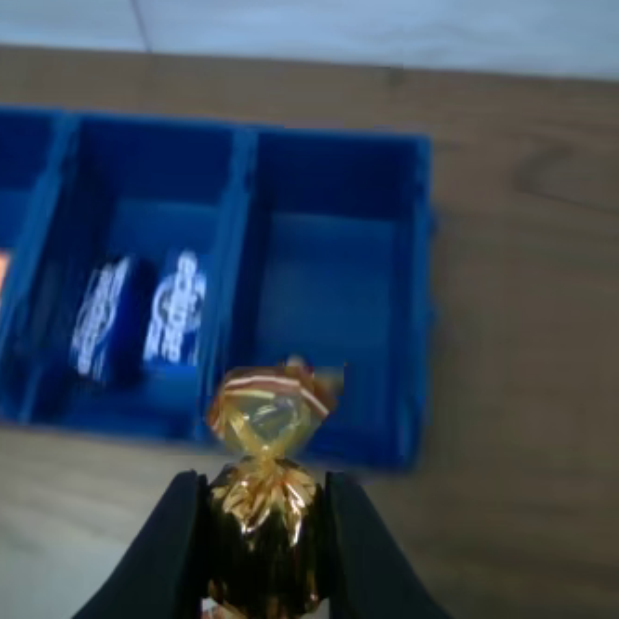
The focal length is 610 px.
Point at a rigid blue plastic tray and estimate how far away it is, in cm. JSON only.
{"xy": [71, 188], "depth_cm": 33.0}
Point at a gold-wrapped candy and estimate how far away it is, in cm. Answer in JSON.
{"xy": [274, 402], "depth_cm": 9.5}
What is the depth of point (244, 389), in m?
0.097
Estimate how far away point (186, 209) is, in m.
0.398
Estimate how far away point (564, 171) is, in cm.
41.2
